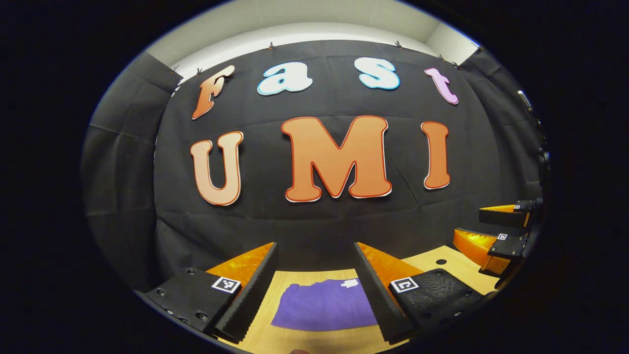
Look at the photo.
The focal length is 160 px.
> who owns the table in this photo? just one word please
unknown
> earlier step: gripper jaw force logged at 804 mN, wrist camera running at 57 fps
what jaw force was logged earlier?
804 mN
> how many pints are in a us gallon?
there are 8 us pints in a us gallon.
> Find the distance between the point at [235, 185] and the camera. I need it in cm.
Around 53.0 cm
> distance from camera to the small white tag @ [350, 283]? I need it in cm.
Around 46.5 cm
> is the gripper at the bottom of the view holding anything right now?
no, its jaws are open and there's nothing gripped between them.
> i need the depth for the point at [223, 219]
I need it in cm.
Around 55.9 cm
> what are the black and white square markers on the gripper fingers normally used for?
tracking position with a camera
